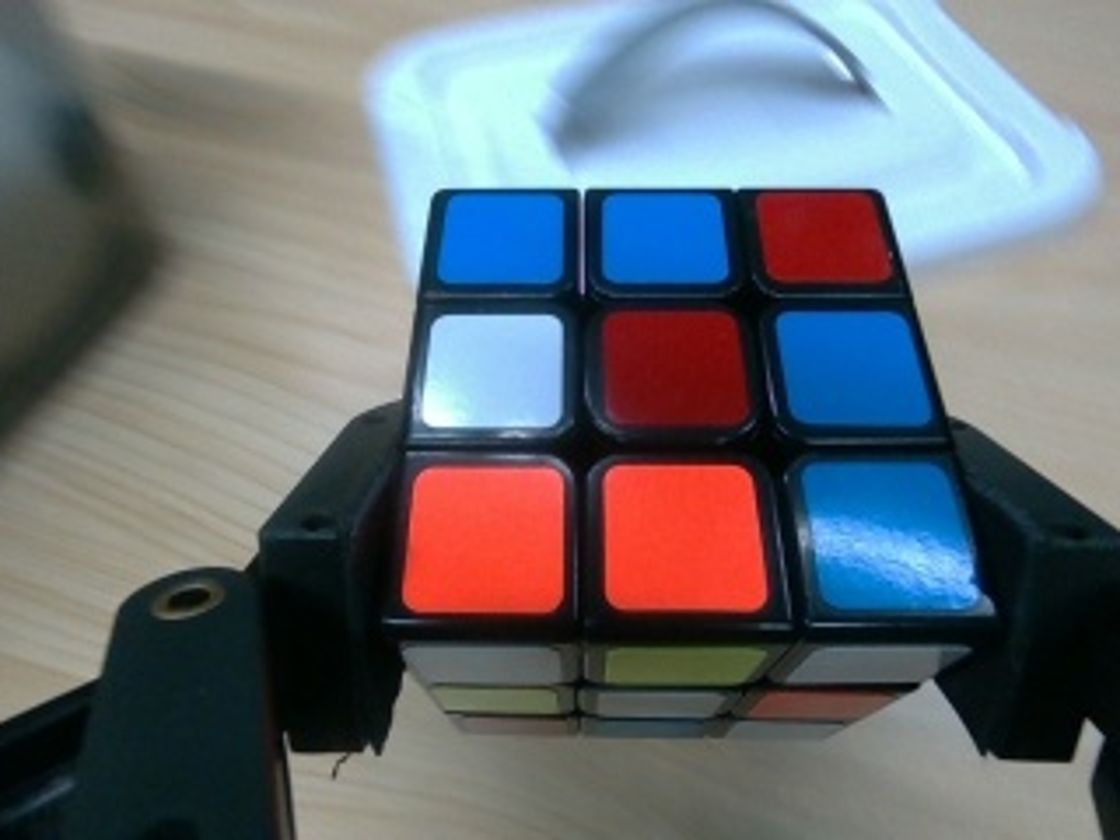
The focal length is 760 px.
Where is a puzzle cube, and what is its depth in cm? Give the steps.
Location: (677, 393)
Endpoints: (407, 463), (957, 463)
Size in the image = 957 - 407 = 550 px
Real size ≈ 5.7 cm
Distance = focal length × real size / size in the image = 760 × 5.7 / 550 = 7.9 cm
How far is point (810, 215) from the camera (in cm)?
9.5
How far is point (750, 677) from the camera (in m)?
0.079
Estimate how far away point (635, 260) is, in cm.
9.1
